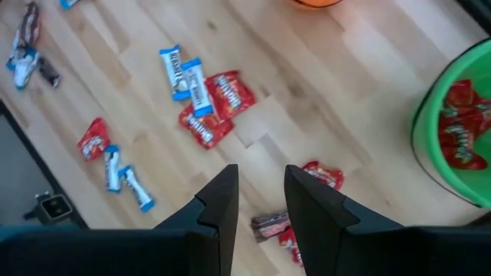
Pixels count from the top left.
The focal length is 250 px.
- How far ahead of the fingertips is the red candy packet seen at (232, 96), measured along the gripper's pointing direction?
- 0.302 metres
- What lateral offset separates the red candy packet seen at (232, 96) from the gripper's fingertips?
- Left by 0.029 metres
